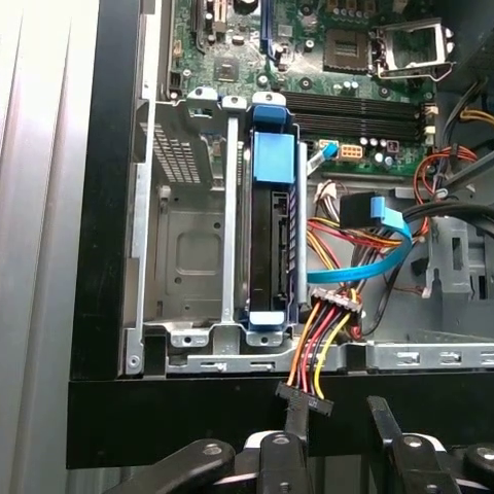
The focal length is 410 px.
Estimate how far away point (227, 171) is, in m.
0.212
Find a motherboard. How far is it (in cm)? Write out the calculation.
Position in the image: (309, 50)
Endpoints: (168, 87), (434, 87)
Size in the image = 434 - 168 = 266 px
Physical size ≈ 25.0 cm
Distance = focal length * physical size / size in the image = 410 * 25.0 / 266 = 38.5 cm
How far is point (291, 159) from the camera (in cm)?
21.5
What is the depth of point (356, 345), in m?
0.197
